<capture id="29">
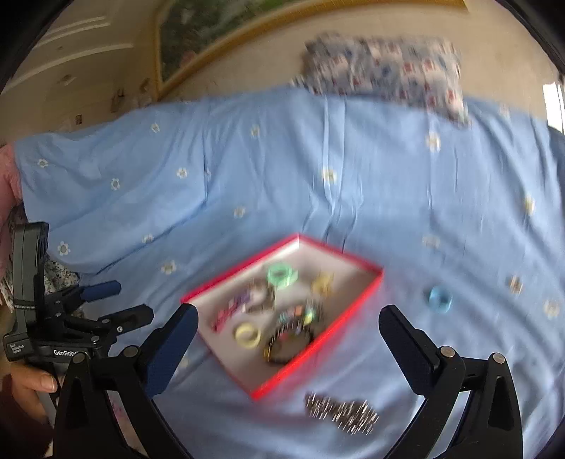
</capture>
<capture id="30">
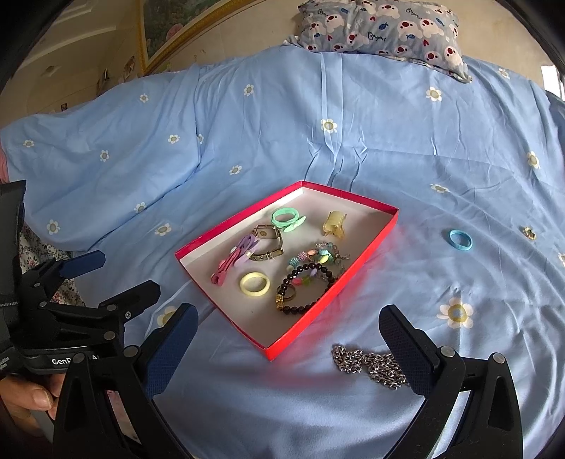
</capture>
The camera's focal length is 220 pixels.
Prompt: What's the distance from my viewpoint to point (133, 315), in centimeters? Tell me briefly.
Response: Approximately 11.0 cm.

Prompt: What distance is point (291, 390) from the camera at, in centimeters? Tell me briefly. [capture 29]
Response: 20.9 cm or so.

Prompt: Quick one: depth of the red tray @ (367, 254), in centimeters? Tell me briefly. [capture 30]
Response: Maybe 25.6 cm.

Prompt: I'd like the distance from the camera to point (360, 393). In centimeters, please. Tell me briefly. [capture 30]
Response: 13.7 cm from the camera.

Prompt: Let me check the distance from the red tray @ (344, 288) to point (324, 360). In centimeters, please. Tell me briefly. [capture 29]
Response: That's roughly 14.3 cm.

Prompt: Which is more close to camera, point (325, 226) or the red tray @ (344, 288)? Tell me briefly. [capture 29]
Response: The red tray @ (344, 288) is nearer.

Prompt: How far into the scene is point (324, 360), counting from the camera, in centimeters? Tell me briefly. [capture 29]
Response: 24.0 cm, roughly.

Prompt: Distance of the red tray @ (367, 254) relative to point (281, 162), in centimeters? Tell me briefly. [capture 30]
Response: approx 43.6 cm

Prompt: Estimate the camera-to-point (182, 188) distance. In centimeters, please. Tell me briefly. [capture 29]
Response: 80.2 cm or so.

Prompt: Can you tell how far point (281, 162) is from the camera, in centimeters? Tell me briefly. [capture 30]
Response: Approximately 59.7 cm.

